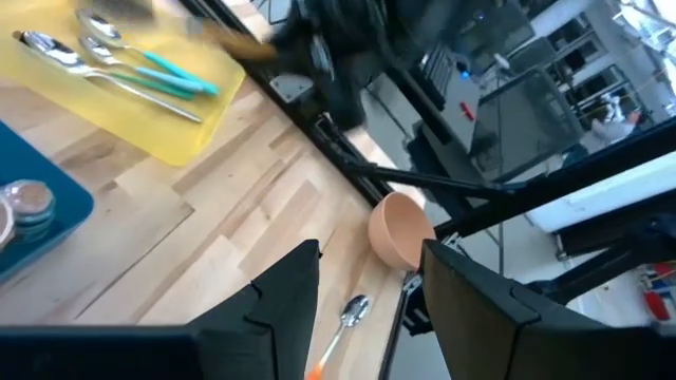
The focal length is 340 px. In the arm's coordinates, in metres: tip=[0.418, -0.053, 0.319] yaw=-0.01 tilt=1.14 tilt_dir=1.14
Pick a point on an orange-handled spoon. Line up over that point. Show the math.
Orange-handled spoon: pixel (355, 310)
Where the gripper would land: (113, 374)
Error right in the image: about 0.295 m
Error up in the image: about 0.115 m
Image right, in the arm's axes = (cos(yaw), sin(yaw)) = (cos(-0.01), sin(-0.01)) = (1.000, -0.010)
Image up, in the arm's axes = (-sin(yaw), cos(yaw)) = (0.010, 1.000)
Move = error right * image right + error up * image up = 0.295 * (1.000, -0.010) + 0.115 * (0.010, 1.000) = (0.296, 0.112) m
Target = tip + move = (0.418, -0.053) + (0.296, 0.112) = (0.714, 0.059) m
Distance to move = sqrt(0.296^2 + 0.112^2) = 0.316 m
Lined up before moving (within 0.02 m)? 0.316 >= 0.02, so no
